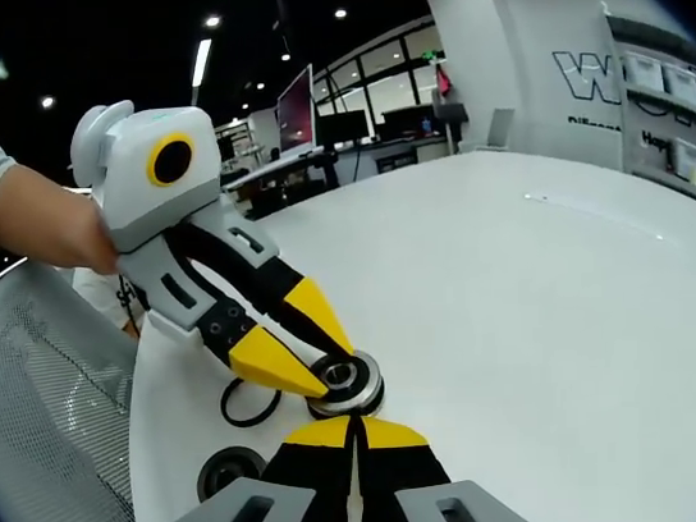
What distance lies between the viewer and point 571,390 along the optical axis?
3.75 inches

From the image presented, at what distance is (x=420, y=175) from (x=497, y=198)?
283 millimetres

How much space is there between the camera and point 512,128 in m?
1.701

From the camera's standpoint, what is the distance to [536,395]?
103mm

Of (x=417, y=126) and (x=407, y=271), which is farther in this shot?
(x=417, y=126)

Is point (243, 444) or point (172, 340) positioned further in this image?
point (172, 340)

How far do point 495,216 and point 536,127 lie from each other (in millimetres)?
2032

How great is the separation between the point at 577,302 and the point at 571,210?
0.802 ft

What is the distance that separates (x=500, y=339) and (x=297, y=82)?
0.794 metres

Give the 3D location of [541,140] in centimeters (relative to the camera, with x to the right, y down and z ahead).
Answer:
(148.4, -98.0, 155.3)

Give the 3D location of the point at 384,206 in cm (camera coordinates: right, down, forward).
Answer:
(6.1, -9.3, 45.2)

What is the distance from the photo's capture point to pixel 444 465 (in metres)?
0.089

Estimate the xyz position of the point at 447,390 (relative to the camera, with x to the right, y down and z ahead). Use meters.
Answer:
(0.053, 0.069, 0.125)

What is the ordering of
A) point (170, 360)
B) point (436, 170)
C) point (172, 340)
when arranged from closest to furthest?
point (170, 360), point (172, 340), point (436, 170)

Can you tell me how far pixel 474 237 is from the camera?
0.280 metres

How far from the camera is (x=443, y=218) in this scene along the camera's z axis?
351 millimetres

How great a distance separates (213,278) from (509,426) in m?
0.372

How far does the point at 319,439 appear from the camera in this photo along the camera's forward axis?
0.246 ft

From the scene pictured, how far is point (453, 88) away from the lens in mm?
1987

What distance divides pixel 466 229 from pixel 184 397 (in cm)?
33.3

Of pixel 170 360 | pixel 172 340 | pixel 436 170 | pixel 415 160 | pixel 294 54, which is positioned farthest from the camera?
pixel 294 54

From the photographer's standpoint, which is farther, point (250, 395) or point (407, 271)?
point (407, 271)

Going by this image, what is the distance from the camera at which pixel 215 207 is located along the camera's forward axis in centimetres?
14.4
